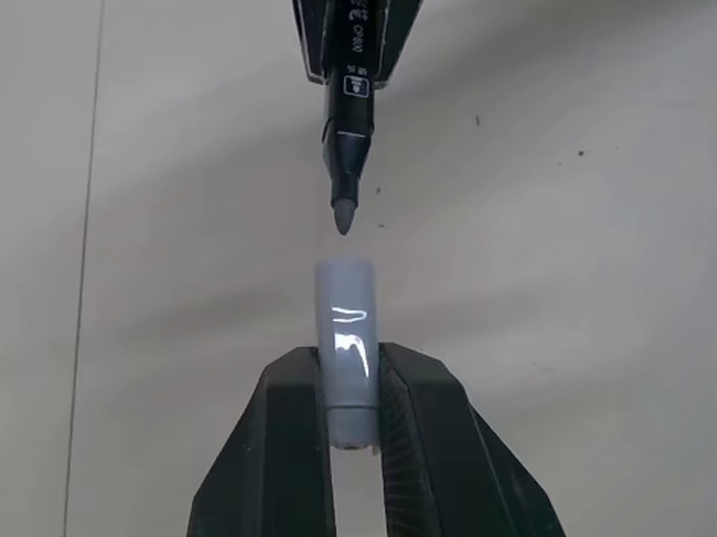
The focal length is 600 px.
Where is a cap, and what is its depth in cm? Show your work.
Pixel: (346, 350)
Opposite edges: (343, 257), (353, 447)
Size in pixels = sqrt((353 - 343)^2 + (447 - 257)^2) = 190 px
Real size: about 3.1 cm
Distance from the camera = focal length * real size / size in pixels = 600 * 3.1 / 190 = 9.8 cm
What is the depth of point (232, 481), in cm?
6.8
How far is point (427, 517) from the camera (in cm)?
6.3
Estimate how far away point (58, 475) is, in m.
0.232
